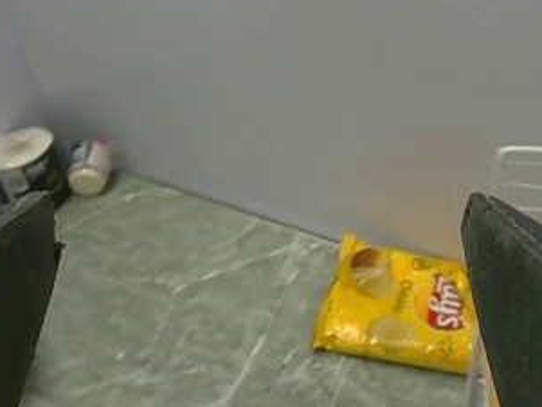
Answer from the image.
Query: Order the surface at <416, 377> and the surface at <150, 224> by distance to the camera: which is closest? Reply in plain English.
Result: It's the surface at <416, 377>.
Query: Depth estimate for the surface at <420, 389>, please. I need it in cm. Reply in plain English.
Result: Maybe 77.8 centimetres.
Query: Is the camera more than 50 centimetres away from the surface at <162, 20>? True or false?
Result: true
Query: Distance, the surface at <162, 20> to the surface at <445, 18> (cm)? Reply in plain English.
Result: Roughly 37.5 centimetres.
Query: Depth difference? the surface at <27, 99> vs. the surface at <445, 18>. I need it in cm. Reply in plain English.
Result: Looks like 42.2 centimetres.
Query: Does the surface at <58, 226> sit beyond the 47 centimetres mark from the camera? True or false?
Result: true
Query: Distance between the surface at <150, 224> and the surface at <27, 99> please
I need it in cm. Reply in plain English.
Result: I get 28.2 centimetres.
